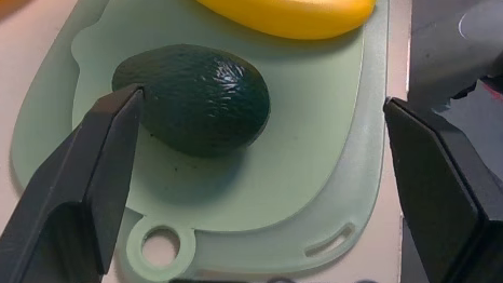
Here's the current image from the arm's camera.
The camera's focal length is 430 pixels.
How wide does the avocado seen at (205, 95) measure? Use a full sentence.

The estimated width of the avocado seen at (205, 95) is 5.4 cm.

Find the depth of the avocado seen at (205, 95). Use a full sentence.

Looking through the camera, the avocado seen at (205, 95) is about 20.8 cm away.

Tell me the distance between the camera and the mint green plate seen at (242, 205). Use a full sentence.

In this image, the depth of the mint green plate seen at (242, 205) is roughly 23.6 cm.

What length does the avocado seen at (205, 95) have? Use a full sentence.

The estimated length of the avocado seen at (205, 95) is 8.8 cm.

